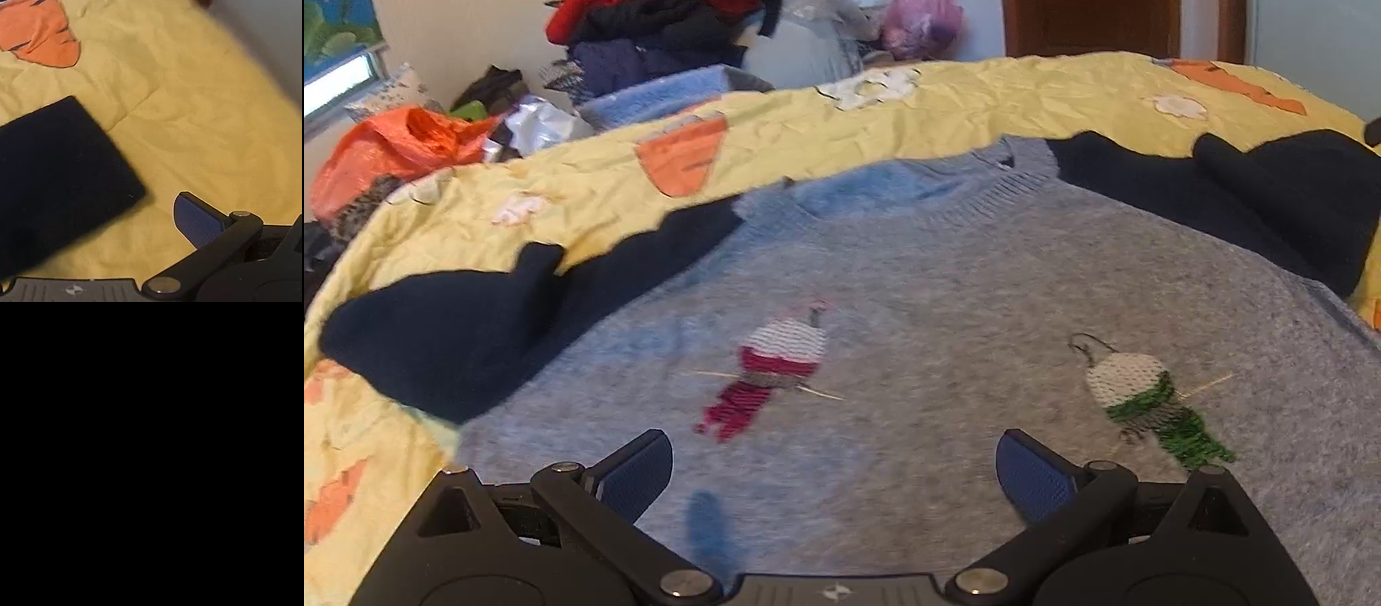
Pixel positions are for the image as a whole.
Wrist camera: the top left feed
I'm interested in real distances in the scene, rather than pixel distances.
Work out how far the point at (x=249, y=293) is from the point at (x=277, y=52). Reply in plain English.
A straight line from the point at (x=249, y=293) to the point at (x=277, y=52) would be 84.4 cm long.

In this picture, how far from the camera is the point at (x=95, y=284)? Reply in plain English.
From where the picture was taken, the point at (x=95, y=284) is about 6.0 cm away.

Which is the far one, the point at (x=235, y=8) or the point at (x=286, y=248)? Reply in plain English.
Between the point at (x=286, y=248) and the point at (x=235, y=8), the one that lies farther from the camera is the point at (x=235, y=8).

Tell me if the point at (x=277, y=52) is farther away than the point at (x=239, y=291).
Yes

distance from camera to the point at (x=249, y=293)? Reply in plain English.
The range from the camera to the point at (x=249, y=293) is 5.9 cm.

